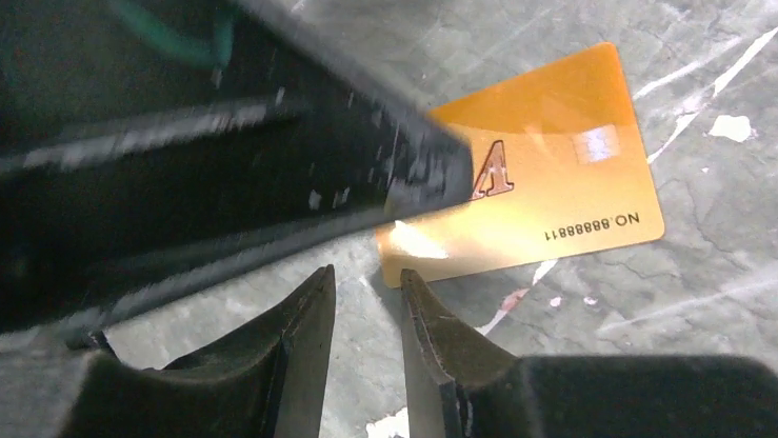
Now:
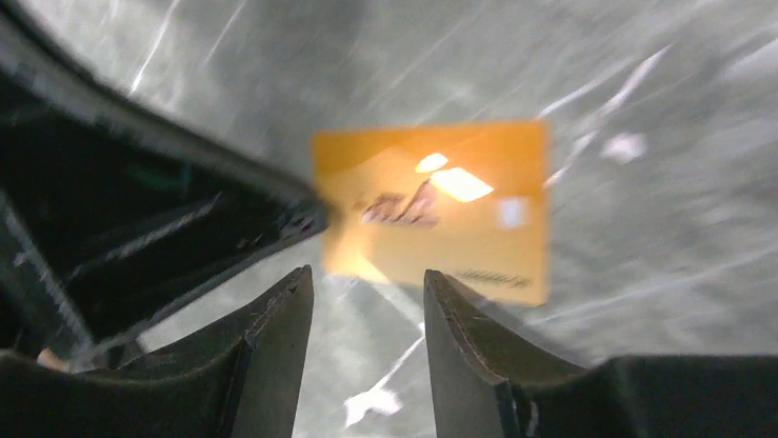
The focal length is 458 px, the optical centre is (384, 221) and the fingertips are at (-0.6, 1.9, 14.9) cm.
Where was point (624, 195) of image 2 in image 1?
[729, 179]
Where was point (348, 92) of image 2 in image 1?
[419, 74]
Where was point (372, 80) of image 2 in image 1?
[446, 63]
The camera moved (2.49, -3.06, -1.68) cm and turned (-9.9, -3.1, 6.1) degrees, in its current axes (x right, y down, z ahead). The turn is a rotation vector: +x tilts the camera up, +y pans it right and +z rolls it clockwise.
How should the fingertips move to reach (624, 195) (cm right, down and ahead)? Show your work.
Same point in image 1: (729, 179)
Lens distortion: small
Corrected for the turn = (729, 179) rotated by (9.9, 3.1, -6.1) degrees = (773, 52)
Parallax in x = 773 - 624 = 149 px
Pixels from centre = 773 - 384 = 389 px
Depth = (focal length × move right - pixels from centre × move ahead) / parallax = (458 × 2.49 - 389 × (-1.68)) / 149 = (1140.42 - (-653.52)) / 149 = 1793.94 / 149 = 12.0 cm
Right of the camera = (x - centre x) × depth / focal length = (624 - 384) × 12.0 / 458 = 6.3 cm
Down from the camera = (y - centre y) × depth / focal length = (195 - 221) × 12.0 / 458 = -0.7 cm
From the fingertips = (right, down, depth) - fingertips = (6.3, -0.7, 12.0) - (-0.6, 1.9, 14.9) = (6.9, -2.6, -2.9) cm
Is that point where the fingertips would close? no
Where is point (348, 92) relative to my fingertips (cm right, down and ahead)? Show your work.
Same point in image 1: (419, 74)
Lens distortion: small
Corrected for the turn = (419, 74) rotated by (9.9, 3.1, -6.1) degrees = (426, -25)
Parallax in y = -25 - 92 = -117 px
Pixels from centre = -25 - 221 = -246 px
Depth = (focal length × move down - pixels from centre × move ahead) / parallax = (458 × (-3.06) - (-246) × (-1.68)) / (-117) = (-1401.48 - 413.28) / (-117) = -1814.76 / (-117) = 15.5 cm
Right of the camera = (x - centre x) × depth / focal length = (348 - 384) × 15.5 / 458 = -1.2 cm
Down from the camera = (y - centre y) × depth / focal length = (92 - 221) × 15.5 / 458 = -4.4 cm
From the fingertips = (right, down, depth) - fingertips = (-1.2, -4.4, 15.5) - (-0.6, 1.9, 14.9) = (-0.6, -6.3, 0.6) cm
Is that point where the fingertips would close? no
